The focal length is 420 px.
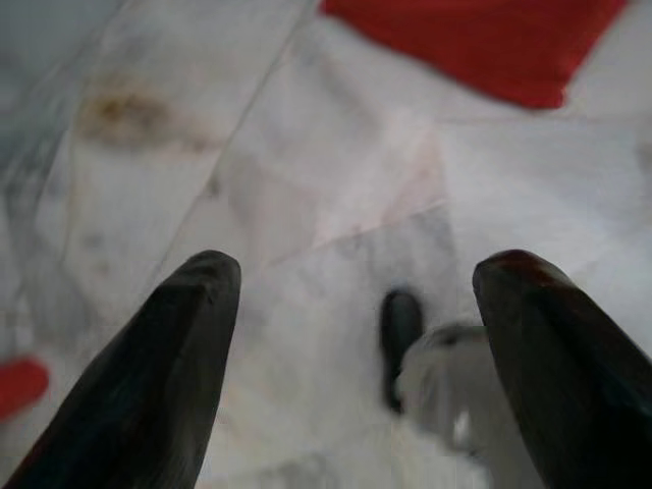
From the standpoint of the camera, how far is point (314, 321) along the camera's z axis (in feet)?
2.175

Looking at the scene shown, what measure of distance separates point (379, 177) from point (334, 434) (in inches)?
16.57

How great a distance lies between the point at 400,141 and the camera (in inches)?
25.54

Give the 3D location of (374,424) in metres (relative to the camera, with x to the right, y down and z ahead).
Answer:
(0.076, 0.288, 0.660)

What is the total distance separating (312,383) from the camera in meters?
0.666

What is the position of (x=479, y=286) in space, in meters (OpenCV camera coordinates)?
(0.038, 0.010, 0.102)

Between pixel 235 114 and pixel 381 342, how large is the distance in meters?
0.440

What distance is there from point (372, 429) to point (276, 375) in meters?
0.177

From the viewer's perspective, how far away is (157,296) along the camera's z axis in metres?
0.072

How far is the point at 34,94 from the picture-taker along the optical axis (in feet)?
2.557

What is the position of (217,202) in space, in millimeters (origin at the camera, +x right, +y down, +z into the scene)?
(-180, -71, 672)

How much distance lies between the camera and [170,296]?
0.072 m

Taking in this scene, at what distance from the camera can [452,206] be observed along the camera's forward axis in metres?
0.645

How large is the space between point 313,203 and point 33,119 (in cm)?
55.9

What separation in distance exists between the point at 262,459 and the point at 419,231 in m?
0.454

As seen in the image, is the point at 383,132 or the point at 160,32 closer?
the point at 383,132

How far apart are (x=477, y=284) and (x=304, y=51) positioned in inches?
25.54

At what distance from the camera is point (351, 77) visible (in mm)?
654

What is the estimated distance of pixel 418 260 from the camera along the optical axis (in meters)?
0.650
